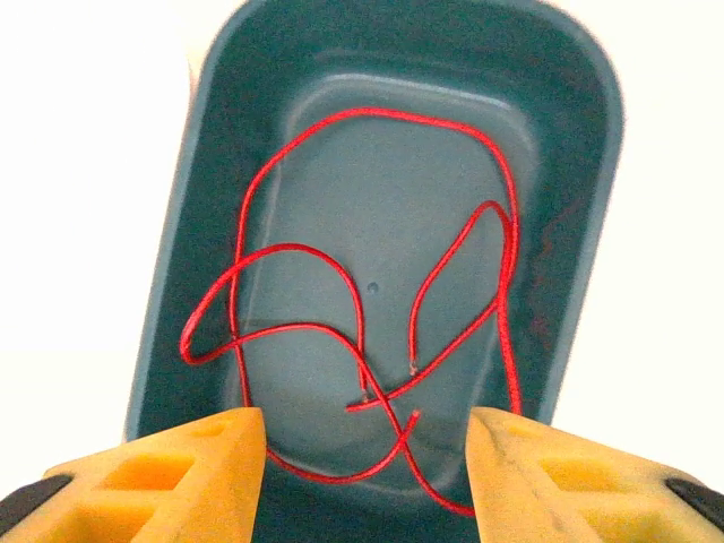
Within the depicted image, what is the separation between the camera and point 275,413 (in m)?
0.242

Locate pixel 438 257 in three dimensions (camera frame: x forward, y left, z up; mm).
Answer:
(227, -40, 7)

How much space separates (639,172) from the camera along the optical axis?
0.214 metres

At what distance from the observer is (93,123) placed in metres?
0.258

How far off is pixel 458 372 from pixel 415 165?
108 millimetres

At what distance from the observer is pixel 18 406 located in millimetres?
269

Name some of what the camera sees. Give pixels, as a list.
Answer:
- single loose red cable (372, 110)

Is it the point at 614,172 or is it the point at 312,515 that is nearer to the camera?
the point at 614,172

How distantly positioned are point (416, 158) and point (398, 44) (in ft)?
0.178

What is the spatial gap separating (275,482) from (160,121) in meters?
0.208

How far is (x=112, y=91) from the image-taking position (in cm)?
25.5

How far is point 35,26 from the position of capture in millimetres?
231

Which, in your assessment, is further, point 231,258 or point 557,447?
point 231,258

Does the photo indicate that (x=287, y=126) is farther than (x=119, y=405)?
No

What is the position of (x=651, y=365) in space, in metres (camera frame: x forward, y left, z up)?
(0.214, -0.142, -0.046)

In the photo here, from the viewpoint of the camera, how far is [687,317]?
0.693 ft

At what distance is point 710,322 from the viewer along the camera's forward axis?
0.210 meters

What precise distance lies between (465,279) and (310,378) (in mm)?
97
